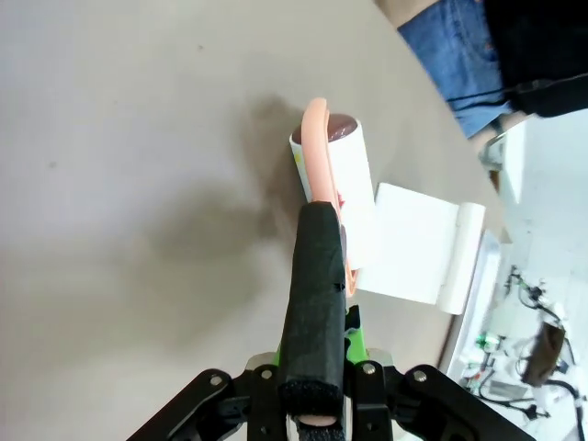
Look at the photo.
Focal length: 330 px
Compare the spot at <277, 383> with the spot at <551, 345>: which one is closer to the camera? Answer in a sentence.
Answer: Comparing how far the spot at <277, 383> and the spot at <551, 345> are from the camera, the nearer is the spot at <277, 383>.
The spot at <538, 358> is less than 42 inches from camera, true? Yes or no?
Answer: yes
Could you estimate how far the spot at <531, 202> is from the camera? Report lengths in inches. No need to be exact. Answer in a sentence.
Answer: The camera is separated from the spot at <531, 202> by 129 inches.
How far into the scene is the spot at <186, 335>, counting from the camera? Report lengths in inches. No need to be exact. Answer in a sentence.
Answer: The scene depth at the spot at <186, 335> is 7 inches.
What's the depth to the spot at <30, 394>? Report lengths in inches. No need to be exact. Answer in a sentence.
Answer: The spot at <30, 394> appears at a camera distance of 4 inches.
Looking at this photo, what's the depth of the spot at <512, 337>? Report lengths in inches. No need to be exact. Answer in a sentence.
Answer: The distance between the camera and the spot at <512, 337> comes out to 107 inches.
